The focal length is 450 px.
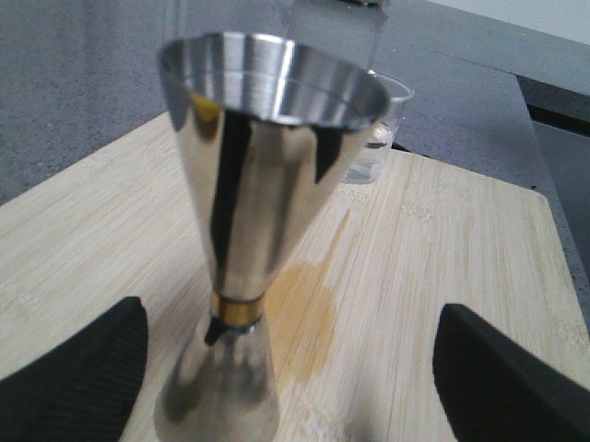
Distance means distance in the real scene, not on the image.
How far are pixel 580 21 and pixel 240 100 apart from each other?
135.3cm

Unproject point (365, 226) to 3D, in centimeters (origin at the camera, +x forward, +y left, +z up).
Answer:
(25.8, -4.0, -1.4)

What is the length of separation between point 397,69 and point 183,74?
56.6cm

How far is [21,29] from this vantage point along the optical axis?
0.449 meters

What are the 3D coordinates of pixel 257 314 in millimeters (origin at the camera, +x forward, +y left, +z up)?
(125, 10, -31)

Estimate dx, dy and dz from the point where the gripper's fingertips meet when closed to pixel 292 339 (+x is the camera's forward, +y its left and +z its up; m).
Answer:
(0.066, 0.001, -0.022)

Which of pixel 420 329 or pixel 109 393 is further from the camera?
pixel 420 329

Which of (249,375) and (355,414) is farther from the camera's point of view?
(355,414)

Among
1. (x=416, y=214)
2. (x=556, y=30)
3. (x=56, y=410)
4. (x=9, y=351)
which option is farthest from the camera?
(x=556, y=30)

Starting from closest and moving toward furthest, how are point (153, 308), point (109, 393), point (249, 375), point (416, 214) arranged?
point (109, 393)
point (249, 375)
point (153, 308)
point (416, 214)

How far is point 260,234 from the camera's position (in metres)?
0.093

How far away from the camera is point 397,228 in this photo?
0.860 ft

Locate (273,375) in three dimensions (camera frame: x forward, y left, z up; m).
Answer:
(0.161, 0.008, -0.061)

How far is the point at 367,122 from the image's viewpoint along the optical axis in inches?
3.47

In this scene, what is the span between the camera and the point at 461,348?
101 mm

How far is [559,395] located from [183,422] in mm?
104

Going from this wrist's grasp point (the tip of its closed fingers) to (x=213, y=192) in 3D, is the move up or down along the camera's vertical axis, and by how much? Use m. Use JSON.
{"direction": "up", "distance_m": 0.035}

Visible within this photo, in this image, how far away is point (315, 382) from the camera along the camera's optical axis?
168 mm

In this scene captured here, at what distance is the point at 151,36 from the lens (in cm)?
51.8

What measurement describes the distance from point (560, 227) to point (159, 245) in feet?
0.953

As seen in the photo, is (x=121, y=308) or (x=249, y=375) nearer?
(x=121, y=308)

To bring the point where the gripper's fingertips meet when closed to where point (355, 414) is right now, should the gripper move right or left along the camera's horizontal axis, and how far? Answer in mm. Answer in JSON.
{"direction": "right", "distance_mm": 21}

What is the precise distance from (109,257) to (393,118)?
17.8 centimetres

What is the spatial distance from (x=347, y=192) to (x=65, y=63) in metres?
0.289

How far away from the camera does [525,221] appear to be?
29.8 centimetres

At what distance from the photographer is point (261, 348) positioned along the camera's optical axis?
13.6 cm

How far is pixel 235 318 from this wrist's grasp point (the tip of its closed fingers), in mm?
16
